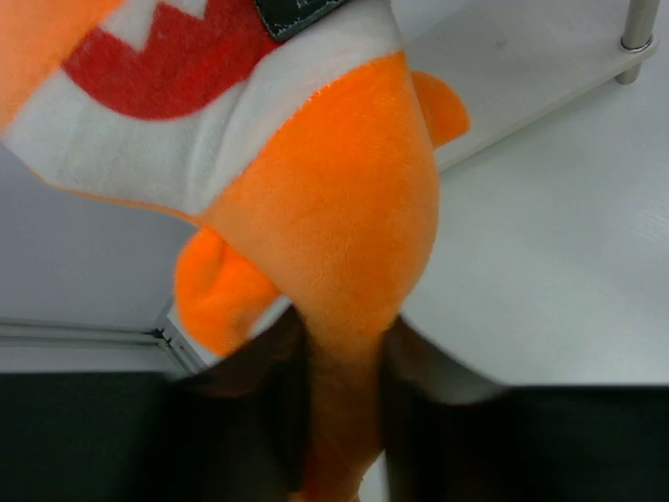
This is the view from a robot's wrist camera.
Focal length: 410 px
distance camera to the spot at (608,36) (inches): 18.1
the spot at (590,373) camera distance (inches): 17.5
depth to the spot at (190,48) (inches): 4.1
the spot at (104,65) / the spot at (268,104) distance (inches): 1.7
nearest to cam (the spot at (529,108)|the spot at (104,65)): spot at (104,65)
